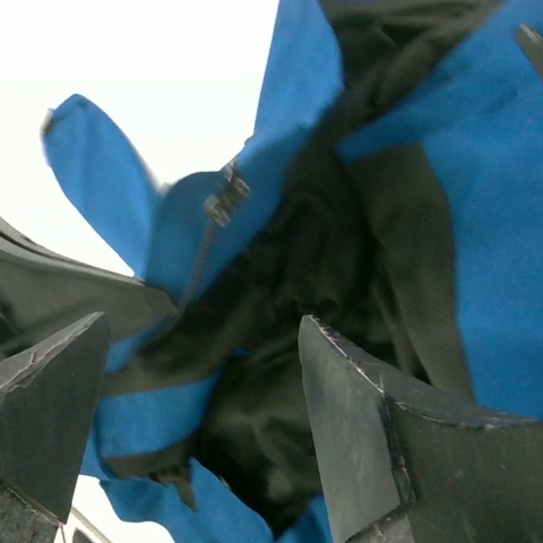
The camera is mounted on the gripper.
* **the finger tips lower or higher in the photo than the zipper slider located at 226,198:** lower
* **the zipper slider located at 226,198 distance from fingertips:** 54 millimeters
